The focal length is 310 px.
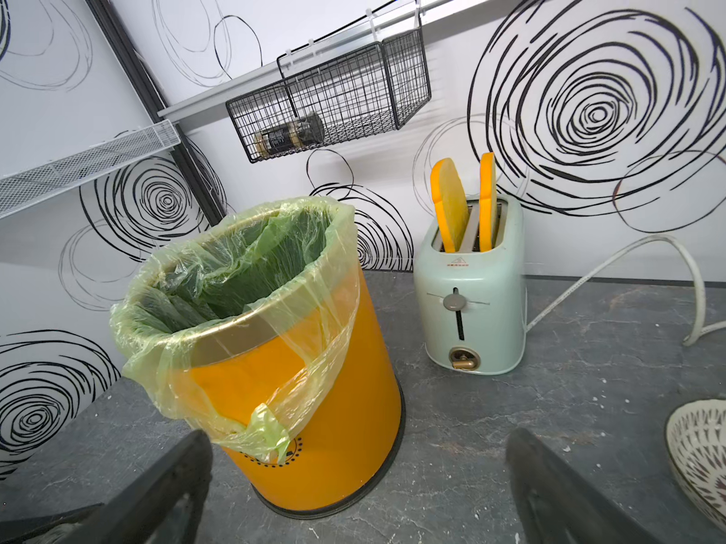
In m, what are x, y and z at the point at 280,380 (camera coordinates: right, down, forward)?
(-0.065, 0.079, 0.239)

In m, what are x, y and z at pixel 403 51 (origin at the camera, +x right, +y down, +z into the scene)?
(0.059, -0.302, 0.445)

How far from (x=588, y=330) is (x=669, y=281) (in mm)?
166

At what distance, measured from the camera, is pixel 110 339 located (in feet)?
2.290

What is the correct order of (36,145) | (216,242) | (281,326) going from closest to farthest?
(281,326) < (216,242) < (36,145)

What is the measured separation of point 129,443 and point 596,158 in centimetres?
85.3

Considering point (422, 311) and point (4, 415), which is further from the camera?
point (4, 415)

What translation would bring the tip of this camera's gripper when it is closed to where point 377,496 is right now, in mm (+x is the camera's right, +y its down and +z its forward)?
(17, 187, 251)

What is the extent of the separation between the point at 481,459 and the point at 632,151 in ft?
1.456

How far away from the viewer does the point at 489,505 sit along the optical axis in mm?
313

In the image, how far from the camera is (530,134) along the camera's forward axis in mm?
478

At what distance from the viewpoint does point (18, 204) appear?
532mm

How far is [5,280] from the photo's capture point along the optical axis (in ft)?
1.827

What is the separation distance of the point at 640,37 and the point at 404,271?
504 millimetres

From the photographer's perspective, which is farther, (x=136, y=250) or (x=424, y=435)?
(x=136, y=250)

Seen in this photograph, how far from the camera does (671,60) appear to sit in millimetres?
370

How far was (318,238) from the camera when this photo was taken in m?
0.377

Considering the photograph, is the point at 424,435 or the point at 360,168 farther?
the point at 360,168

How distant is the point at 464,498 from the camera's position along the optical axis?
1.060ft

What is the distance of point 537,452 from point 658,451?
0.360 meters

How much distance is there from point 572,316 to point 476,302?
224 millimetres

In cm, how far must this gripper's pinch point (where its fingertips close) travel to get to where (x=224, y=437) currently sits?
20.1

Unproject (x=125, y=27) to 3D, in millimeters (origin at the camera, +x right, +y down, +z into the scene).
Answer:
(-540, -519, 683)

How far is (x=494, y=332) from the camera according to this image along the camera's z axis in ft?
1.215

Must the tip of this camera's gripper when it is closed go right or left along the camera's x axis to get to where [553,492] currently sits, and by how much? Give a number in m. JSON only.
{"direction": "right", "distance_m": 0.047}

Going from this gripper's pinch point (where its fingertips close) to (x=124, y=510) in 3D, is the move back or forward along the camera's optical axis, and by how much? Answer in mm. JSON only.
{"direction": "back", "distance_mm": 33}

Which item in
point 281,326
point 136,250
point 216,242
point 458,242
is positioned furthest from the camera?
point 136,250
